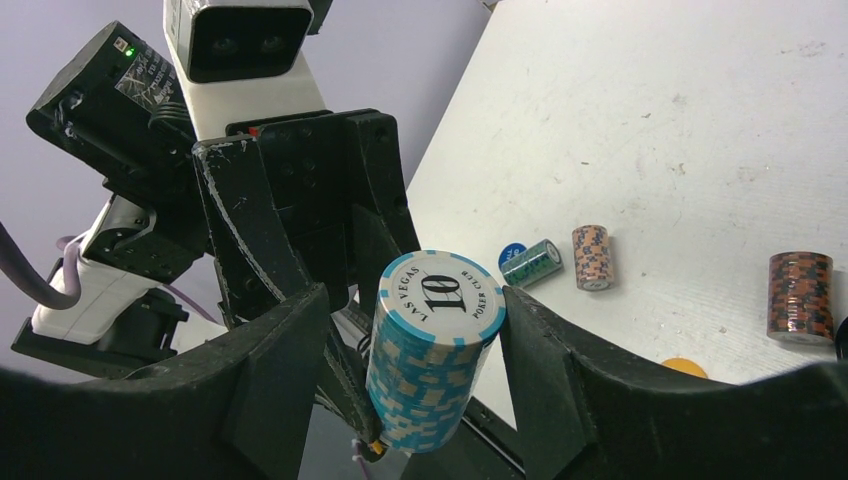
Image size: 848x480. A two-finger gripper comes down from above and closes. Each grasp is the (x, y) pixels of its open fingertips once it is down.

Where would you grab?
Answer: [[579, 295], [617, 229]]

